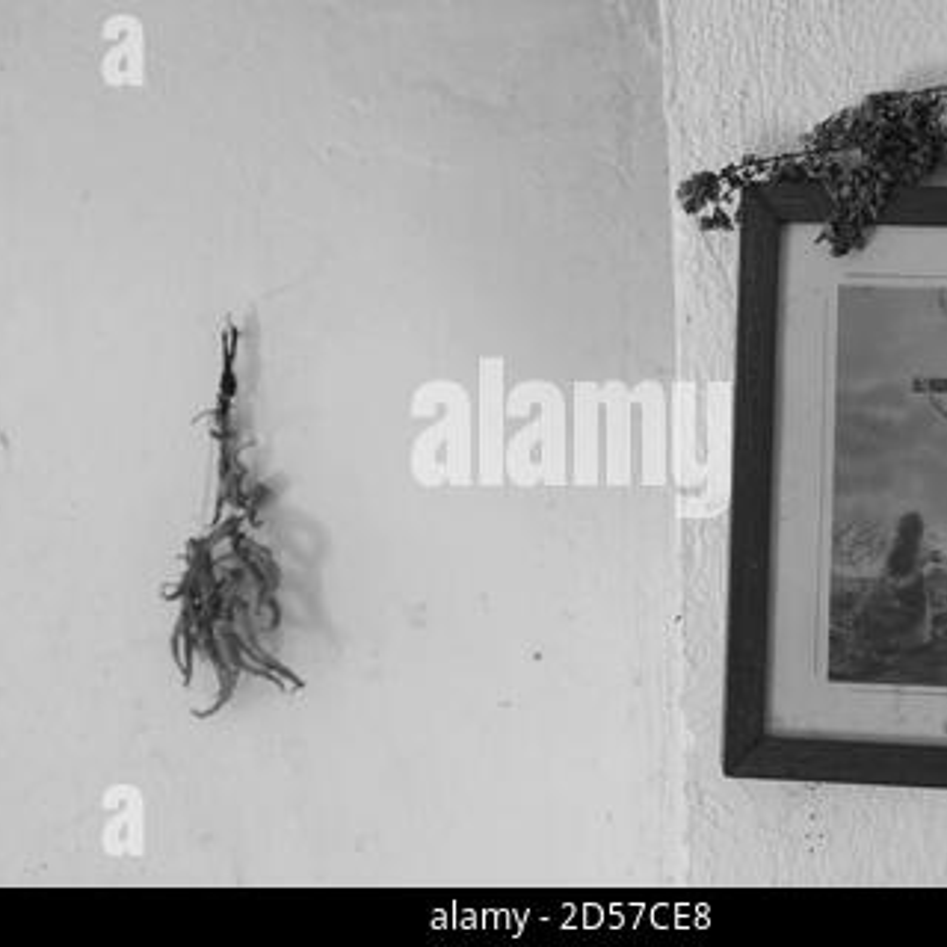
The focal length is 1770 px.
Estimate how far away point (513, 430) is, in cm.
96.2
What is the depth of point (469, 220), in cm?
95.8
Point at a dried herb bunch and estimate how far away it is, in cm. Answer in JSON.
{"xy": [229, 566], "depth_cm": 95.8}
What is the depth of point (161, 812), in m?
0.98
